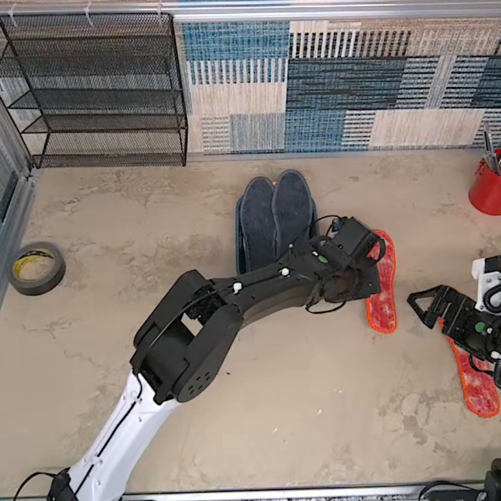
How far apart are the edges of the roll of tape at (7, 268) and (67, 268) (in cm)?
11.9
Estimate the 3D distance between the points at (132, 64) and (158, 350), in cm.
69.6
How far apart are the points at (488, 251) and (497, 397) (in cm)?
31.0
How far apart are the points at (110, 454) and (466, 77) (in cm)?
100.5
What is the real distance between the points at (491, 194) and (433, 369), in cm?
42.2
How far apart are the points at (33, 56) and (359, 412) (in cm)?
91.7
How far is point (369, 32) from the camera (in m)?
1.025
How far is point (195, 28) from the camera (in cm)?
101.2
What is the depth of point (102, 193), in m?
1.173
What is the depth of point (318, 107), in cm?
117.2
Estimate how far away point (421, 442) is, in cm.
82.7
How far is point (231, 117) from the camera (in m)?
1.194
